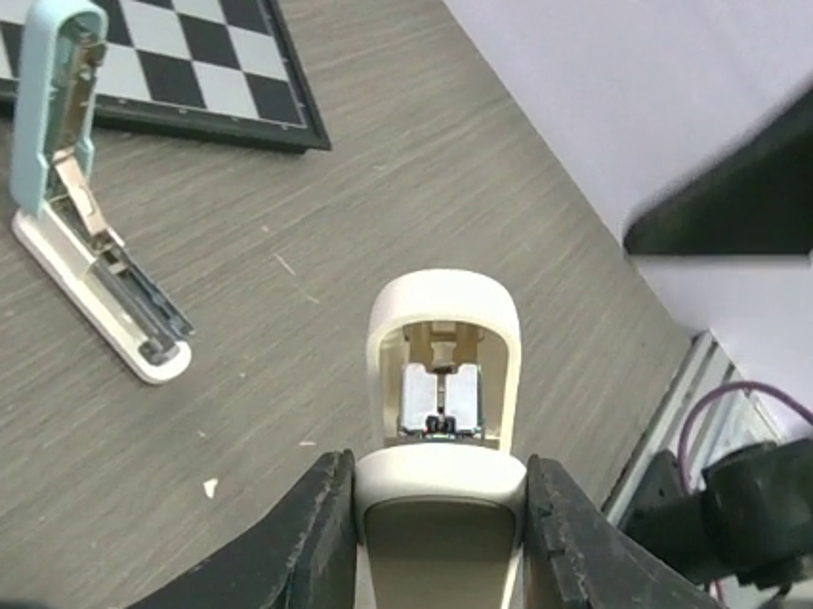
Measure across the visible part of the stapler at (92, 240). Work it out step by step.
Actual span ≈ 15.5 cm
Endpoints: (28, 12), (128, 365)
Span in pixels = √((128 − 28)² + (365 − 12)²) = 367 px
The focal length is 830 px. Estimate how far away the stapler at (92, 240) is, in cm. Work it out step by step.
Depth = focal length × actual span ÷ span in pixels = 830 × 15.5 ÷ 367 = 35.1 cm
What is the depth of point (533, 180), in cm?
74.0
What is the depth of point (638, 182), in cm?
78.4
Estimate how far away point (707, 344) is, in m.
0.824
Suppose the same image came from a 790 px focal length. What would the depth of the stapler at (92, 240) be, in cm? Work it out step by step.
Depth = focal length × actual span ÷ span in pixels = 790 × 15.5 ÷ 367 = 33.4 cm
